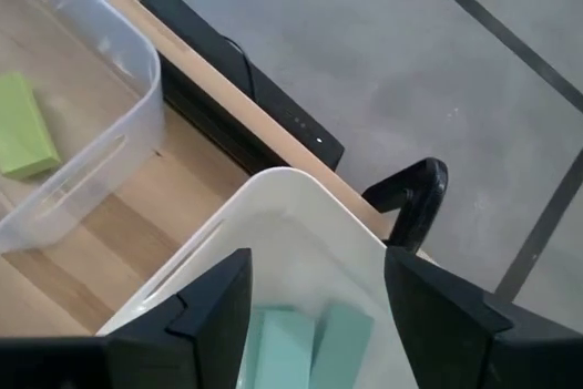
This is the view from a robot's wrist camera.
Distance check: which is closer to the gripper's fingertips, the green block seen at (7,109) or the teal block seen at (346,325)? The teal block.
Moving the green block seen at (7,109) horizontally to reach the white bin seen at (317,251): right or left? Right.
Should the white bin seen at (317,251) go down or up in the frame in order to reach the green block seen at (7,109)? Up.
